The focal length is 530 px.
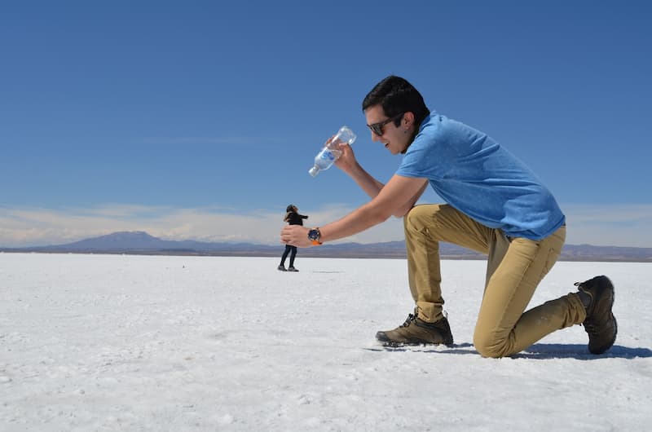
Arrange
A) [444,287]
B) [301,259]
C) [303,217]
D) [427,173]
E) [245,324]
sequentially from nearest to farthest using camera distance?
[427,173] < [245,324] < [444,287] < [303,217] < [301,259]

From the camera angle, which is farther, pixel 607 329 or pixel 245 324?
pixel 245 324

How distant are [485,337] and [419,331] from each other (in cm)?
51

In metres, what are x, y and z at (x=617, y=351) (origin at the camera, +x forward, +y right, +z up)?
(3.21, 1.78, -0.83)

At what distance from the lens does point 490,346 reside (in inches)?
113

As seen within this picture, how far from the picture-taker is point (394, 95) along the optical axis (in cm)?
290

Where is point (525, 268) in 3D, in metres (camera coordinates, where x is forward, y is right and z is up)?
(2.84, 1.07, -0.28)

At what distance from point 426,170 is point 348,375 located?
3.59 feet

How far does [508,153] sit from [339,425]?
1854 mm

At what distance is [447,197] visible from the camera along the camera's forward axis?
301 centimetres

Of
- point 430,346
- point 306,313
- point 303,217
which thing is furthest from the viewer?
point 303,217

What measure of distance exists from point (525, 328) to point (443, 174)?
3.22 feet

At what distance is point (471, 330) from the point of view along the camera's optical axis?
416cm

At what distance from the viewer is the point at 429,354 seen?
9.84 feet

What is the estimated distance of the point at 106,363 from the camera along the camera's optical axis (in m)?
2.68

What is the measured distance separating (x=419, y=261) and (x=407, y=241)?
0.55ft

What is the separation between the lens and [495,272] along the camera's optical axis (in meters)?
2.95

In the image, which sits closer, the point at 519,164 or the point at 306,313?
the point at 519,164

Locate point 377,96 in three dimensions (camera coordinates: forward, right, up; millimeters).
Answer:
(2939, 289, 666)

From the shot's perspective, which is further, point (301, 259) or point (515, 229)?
point (301, 259)

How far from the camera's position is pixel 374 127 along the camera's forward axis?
3.01 m

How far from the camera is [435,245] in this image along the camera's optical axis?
3426 mm

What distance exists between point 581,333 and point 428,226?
1740 mm
